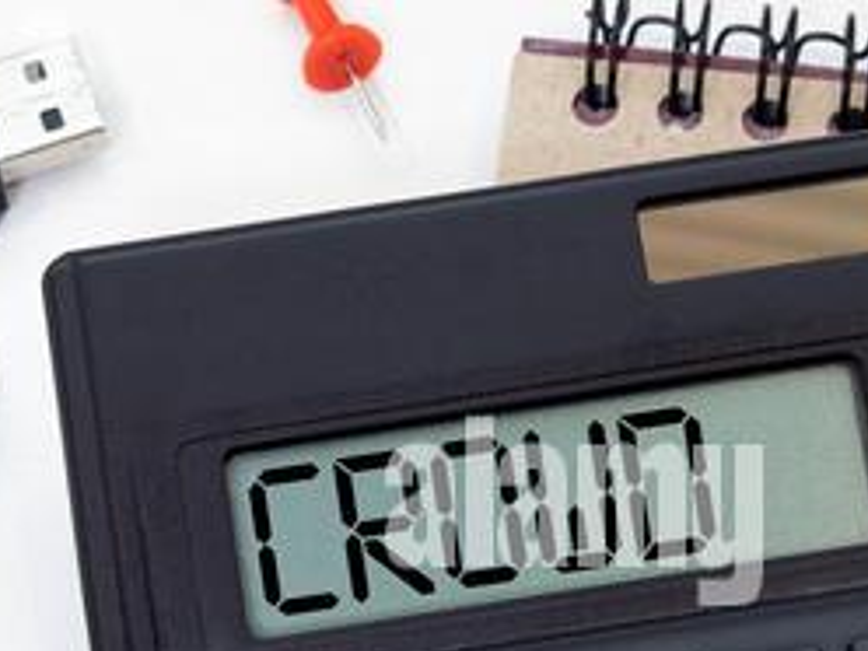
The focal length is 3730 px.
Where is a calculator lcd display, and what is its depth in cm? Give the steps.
Pixel: (551, 498)
Edge pixels: (243, 547), (866, 449)
Size in pixels = sqrt((866 - 243)^2 + (547 - 449)^2) = 631 px
Physical size ≈ 6.5 cm
Depth = focal length * physical size / size in pixels = 3730 * 6.5 / 631 = 38.4 cm
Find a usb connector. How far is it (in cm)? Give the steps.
Pixel: (36, 110)
Edge pixels: (33, 173), (40, 50)
Size in pixels = sqrt((40 - 33)^2 + (173 - 50)^2) = 123 px
Physical size ≈ 1.4 cm
Depth = focal length * physical size / size in pixels = 3730 * 1.4 / 123 = 42.5 cm
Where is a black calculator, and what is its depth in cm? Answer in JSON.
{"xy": [593, 621], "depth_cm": 37.9}
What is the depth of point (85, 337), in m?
0.38
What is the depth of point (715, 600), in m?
0.38
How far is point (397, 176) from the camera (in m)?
0.43
